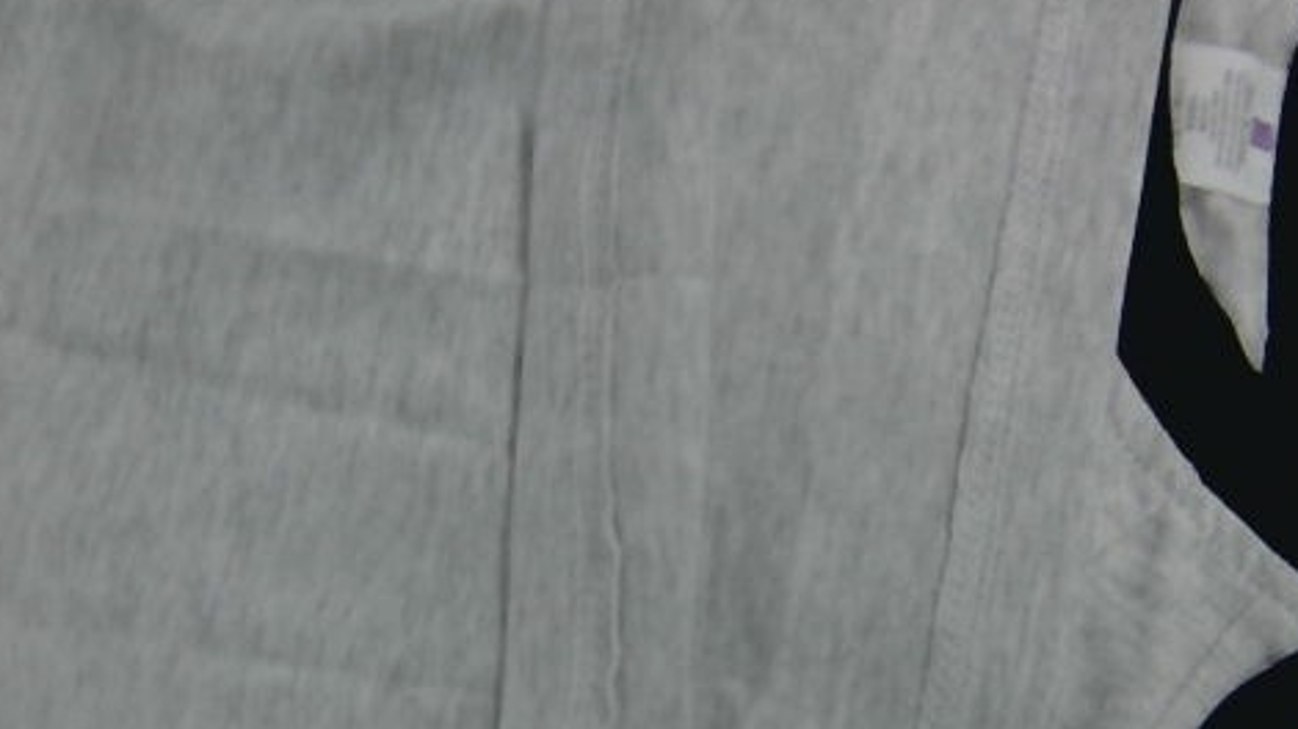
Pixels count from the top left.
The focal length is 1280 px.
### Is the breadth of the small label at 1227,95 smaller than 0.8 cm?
No

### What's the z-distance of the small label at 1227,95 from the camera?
Roughly 22.2 cm

